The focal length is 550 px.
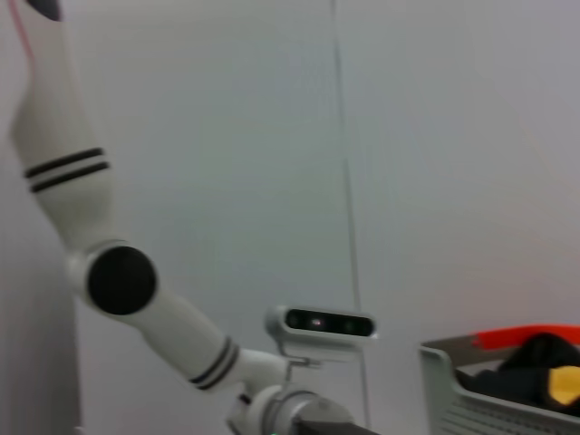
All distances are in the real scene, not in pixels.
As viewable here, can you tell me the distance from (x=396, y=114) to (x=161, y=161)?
35.6cm

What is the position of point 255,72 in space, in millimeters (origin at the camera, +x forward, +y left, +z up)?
(827, 62, 221)

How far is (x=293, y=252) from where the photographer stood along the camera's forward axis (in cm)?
80.5

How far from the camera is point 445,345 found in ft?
2.32

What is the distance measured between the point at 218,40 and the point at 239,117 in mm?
120

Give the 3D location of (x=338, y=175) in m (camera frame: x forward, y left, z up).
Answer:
(0.818, -0.063, 0.065)

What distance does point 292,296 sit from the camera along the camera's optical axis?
798mm

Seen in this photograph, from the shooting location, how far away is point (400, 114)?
2.724ft

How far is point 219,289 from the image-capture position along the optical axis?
0.79 meters

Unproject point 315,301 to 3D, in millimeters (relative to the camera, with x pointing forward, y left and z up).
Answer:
(798, -29, -120)

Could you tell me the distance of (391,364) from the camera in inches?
31.48

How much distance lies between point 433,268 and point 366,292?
0.11m

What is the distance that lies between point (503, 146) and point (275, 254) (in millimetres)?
381

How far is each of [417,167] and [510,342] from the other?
0.908 ft

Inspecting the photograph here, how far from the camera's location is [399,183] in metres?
0.82

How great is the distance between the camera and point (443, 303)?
808 mm

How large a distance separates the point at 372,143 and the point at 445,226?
0.539 feet

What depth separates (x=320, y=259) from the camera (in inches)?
31.70
